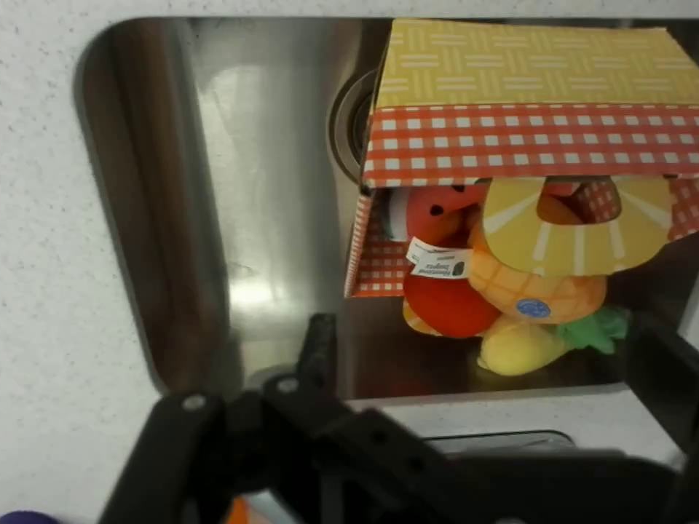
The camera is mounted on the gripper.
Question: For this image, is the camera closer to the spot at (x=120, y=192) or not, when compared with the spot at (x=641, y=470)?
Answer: no

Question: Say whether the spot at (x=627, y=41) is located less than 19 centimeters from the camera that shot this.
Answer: no

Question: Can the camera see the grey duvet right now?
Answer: no

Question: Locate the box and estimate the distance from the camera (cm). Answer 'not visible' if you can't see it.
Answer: (x=548, y=66), 25 centimeters

